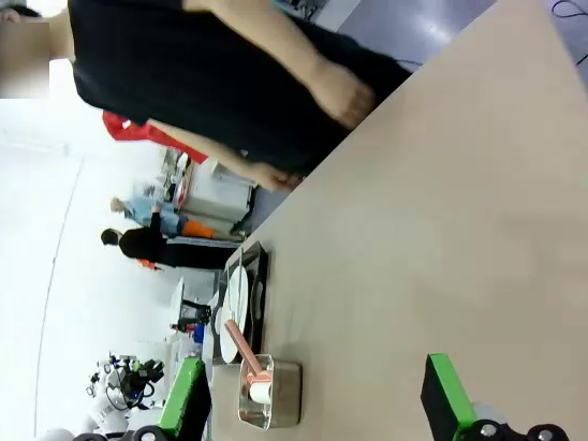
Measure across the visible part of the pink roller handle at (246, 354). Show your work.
Physical size ≈ 11.0 cm
Endpoints: (227, 320), (258, 374)
Apparent size = √((258 - 227)² + (374 - 320)²) = 62 px
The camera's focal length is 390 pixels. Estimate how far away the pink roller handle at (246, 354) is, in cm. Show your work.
Depth = focal length · physical size / apparent size = 390 · 11.0 / 62 = 69.2 cm
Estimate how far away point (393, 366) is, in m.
0.422
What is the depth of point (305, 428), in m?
0.576
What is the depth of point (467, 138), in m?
0.374
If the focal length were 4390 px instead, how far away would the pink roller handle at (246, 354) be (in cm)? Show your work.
Depth = focal length · physical size / apparent size = 4390 · 11.0 / 62 = 778.9 cm
